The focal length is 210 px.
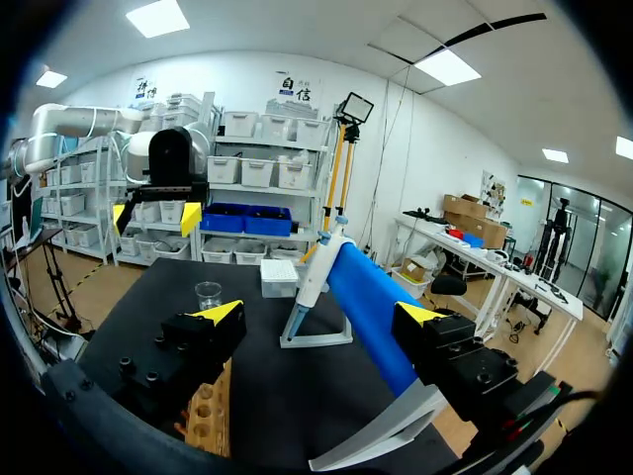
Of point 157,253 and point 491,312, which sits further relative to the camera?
point 157,253

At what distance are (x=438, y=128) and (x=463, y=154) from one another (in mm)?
737

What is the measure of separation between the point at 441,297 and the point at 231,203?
269.2cm

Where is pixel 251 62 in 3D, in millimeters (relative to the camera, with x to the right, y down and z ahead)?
(-812, -1982, 1752)

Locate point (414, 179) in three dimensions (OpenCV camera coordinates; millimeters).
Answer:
(1343, -743, 2705)

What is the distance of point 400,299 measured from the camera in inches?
6.55

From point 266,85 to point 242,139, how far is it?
3.089ft

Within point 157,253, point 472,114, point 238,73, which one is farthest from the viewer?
point 472,114

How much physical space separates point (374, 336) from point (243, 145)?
7.223 feet

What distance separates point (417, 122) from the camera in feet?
8.11

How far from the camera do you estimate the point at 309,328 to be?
473mm

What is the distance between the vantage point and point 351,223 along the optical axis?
2.63m

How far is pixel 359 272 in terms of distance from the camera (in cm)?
23.6

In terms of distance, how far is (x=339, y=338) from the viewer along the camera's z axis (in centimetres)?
43.0

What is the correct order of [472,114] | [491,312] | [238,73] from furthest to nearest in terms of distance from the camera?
[472,114], [238,73], [491,312]

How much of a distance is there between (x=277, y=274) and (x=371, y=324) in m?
0.44

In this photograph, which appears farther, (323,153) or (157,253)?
(323,153)

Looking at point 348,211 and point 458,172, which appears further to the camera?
point 458,172

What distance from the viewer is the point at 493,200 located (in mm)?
3197

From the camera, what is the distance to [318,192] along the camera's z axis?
1842 mm

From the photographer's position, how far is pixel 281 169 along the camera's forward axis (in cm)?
168.6

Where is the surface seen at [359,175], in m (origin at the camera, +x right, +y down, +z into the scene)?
(0.475, -0.688, 2.474)

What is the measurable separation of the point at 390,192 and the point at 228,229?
2.04m
